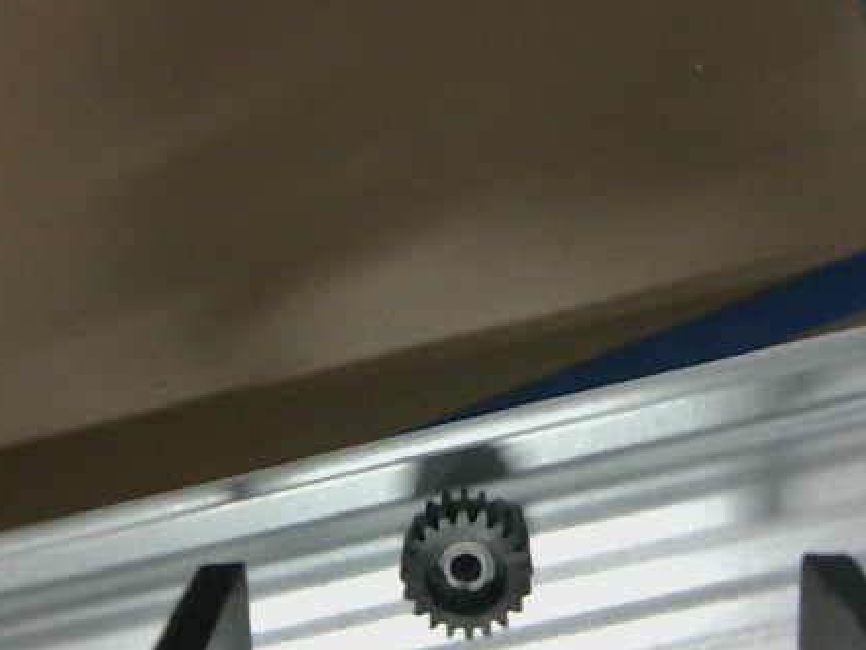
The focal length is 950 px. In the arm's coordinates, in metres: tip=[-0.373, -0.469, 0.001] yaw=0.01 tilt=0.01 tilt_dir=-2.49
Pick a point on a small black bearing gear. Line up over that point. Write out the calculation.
Small black bearing gear: at (465, 569)
Where the gripper would land: (518, 585)
Offset right in the image ≈ -0.009 m
Offset up in the image ≈ 0.006 m
Image right, in the arm's axes = (cos(yaw), sin(yaw)) = (cos(0.01), sin(0.01)) = (1.000, 0.010)
Image up, in the arm's axes = (-sin(yaw), cos(yaw)) = (-0.010, 1.000)
Move = offset right × image right + offset up × image up = -0.009 × (1.000, 0.010) + 0.006 × (-0.010, 1.000) = (-0.009, 0.006) m
Target = tip + move = (-0.373, -0.469) + (-0.009, 0.006) = (-0.382, -0.463) m
Length of the move = √((-0.009)² + 0.006²) = 0.011 m
Already lined up (within 0.02 m)? 0.011 < 0.02, so yes
